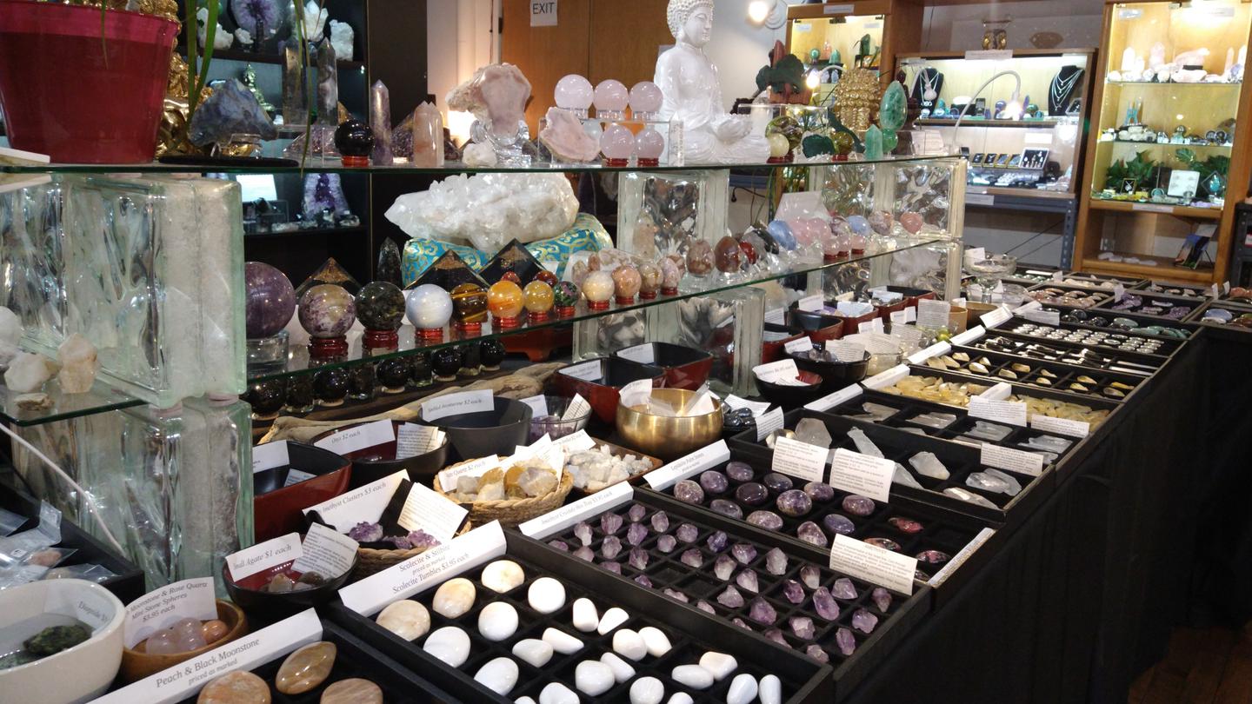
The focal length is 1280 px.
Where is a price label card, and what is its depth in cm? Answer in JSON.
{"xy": [424, 570], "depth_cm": 135.3}
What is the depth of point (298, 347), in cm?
137.0
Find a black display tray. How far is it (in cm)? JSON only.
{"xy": [770, 587], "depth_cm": 139.6}
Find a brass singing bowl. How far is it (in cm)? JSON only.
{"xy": [668, 428], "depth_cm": 172.2}
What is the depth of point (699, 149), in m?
2.011
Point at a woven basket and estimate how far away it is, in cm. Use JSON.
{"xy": [517, 505], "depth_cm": 145.2}
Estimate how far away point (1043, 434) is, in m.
1.884
